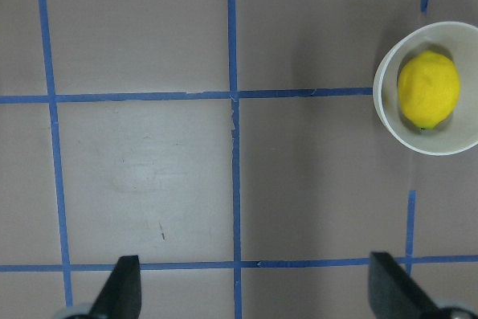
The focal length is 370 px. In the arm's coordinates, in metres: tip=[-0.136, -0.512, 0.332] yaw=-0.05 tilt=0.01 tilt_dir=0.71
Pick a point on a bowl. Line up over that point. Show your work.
Bowl: pixel (446, 144)
Going straight down, the gripper lands at: (232, 143)
Offset right in the picture ≈ 0.256 m
Offset up in the picture ≈ 0.002 m
Picture right, in the arm's axes = (cos(yaw), sin(yaw)) = (cos(-0.05), sin(-0.05)) = (0.999, -0.050)
Picture up, in the arm's axes = (-sin(yaw), cos(yaw)) = (0.050, 0.999)
Move = offset right * picture right + offset up * picture up = 0.256 * (0.999, -0.050) + 0.002 * (0.050, 0.999) = (0.256, -0.011) m
Target = tip + move = (-0.136, -0.512) + (0.256, -0.011) = (0.120, -0.523) m
Distance to move = sqrt(0.256^2 + (-0.011)^2) = 0.256 m
Lined up to begin with (within 0.02 m)? 0.256 >= 0.02, so no
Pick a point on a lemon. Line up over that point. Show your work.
Lemon: pixel (427, 90)
Going straight down, the gripper lands at: (232, 143)
Offset right in the picture ≈ 0.226 m
Offset up in the picture ≈ 0.066 m
Picture right, in the arm's axes = (cos(yaw), sin(yaw)) = (cos(-0.05), sin(-0.05)) = (0.999, -0.050)
Picture up, in the arm's axes = (-sin(yaw), cos(yaw)) = (0.050, 0.999)
Move = offset right * picture right + offset up * picture up = 0.226 * (0.999, -0.050) + 0.066 * (0.050, 0.999) = (0.229, 0.055) m
Target = tip + move = (-0.136, -0.512) + (0.229, 0.055) = (0.093, -0.457) m
Distance to move = sqrt(0.229^2 + 0.055^2) = 0.236 m
Lined up to begin with (within 0.02 m)? 0.236 >= 0.02, so no
